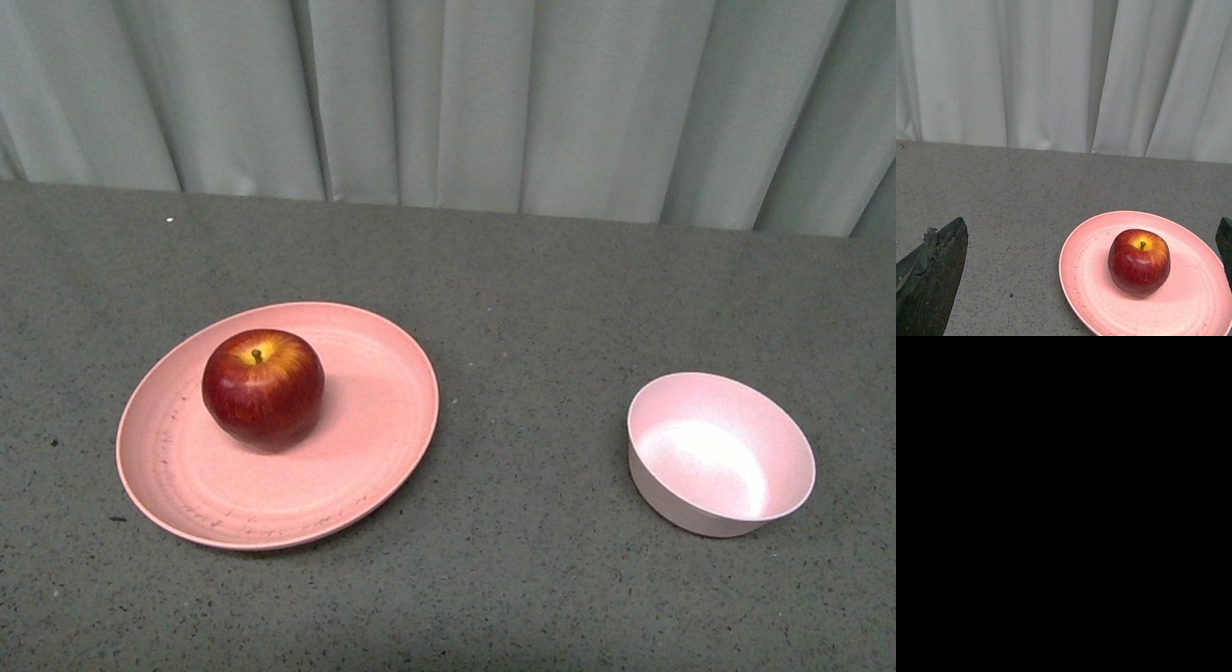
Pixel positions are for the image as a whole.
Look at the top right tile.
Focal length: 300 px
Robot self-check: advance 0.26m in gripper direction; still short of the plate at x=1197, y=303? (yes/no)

No

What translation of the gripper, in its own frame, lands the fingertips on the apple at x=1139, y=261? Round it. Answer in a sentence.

Shift 0.08m to the right, 0.20m down and 0.17m forward.

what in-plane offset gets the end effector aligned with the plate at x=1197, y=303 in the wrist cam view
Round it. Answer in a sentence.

Translate 0.16m to the right and 0.27m down.

